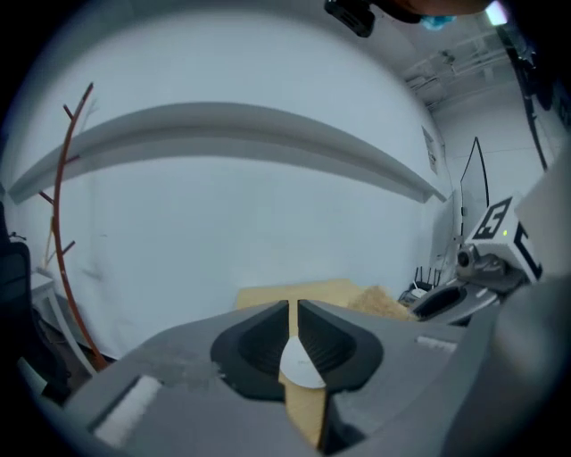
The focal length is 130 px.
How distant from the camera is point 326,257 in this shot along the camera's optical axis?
2.130 ft

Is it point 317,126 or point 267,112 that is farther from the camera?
point 317,126

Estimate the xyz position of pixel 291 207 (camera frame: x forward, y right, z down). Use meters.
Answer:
(0.584, 0.017, -0.104)

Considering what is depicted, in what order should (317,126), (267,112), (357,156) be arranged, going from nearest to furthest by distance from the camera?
(267,112) → (317,126) → (357,156)

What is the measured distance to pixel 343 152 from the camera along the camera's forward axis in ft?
2.03

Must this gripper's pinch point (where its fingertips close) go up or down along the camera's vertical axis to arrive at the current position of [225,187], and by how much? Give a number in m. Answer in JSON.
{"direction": "up", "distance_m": 0.227}

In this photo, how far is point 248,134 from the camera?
49.9 centimetres

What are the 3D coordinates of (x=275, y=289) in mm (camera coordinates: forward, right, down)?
(545, -52, 249)

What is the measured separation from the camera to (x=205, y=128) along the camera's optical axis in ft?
1.43

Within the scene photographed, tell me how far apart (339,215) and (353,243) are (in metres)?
0.18

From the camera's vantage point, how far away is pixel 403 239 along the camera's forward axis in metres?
0.85

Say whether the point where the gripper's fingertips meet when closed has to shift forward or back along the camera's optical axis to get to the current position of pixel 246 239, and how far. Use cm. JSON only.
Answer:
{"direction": "forward", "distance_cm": 43.4}

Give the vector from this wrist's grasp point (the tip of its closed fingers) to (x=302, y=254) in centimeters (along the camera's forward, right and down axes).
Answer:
(50.4, 6.0, 5.6)

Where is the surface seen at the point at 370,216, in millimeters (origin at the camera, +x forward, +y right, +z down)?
(715, 488, -87)

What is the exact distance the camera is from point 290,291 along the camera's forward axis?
1.741 ft

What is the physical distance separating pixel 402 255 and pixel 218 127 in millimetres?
1420

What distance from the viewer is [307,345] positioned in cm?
8.4

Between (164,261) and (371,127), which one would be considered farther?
(371,127)

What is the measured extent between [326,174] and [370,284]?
0.73m

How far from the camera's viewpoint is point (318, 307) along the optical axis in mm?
84

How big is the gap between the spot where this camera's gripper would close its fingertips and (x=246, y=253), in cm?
47.6

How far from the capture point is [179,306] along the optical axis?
1.512ft

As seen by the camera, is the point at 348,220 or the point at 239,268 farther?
the point at 348,220

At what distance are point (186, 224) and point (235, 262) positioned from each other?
25.9 centimetres

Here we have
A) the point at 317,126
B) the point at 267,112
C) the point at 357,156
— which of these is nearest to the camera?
the point at 267,112

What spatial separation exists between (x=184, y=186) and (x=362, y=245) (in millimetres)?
920

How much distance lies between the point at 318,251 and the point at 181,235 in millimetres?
604
